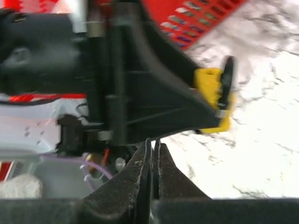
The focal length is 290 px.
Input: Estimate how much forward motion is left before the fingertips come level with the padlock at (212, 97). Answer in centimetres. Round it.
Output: ~7 cm.
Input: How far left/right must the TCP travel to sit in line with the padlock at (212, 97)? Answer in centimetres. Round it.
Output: 4 cm right.
